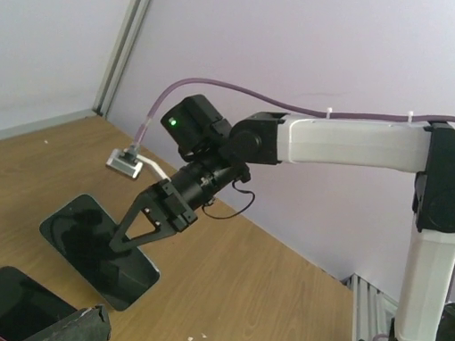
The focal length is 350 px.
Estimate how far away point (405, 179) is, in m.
0.74
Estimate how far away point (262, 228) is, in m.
0.80
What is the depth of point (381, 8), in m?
0.63
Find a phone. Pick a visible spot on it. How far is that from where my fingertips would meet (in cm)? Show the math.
Where the fingertips would meet: at (270, 327), depth ≈ 9.5 cm
Phone: at (79, 229), depth ≈ 42.2 cm
Forward = object depth - fingertip depth = 42.2 - 9.5 = 32.7 cm
Right of the fingertips ≈ -22.9 cm
Down from the fingertips ≈ 0.0 cm
Total distance = √(forward² + right² + down²) = √(32.7² + (-22.9)² + 0.0²) = 39.9 cm
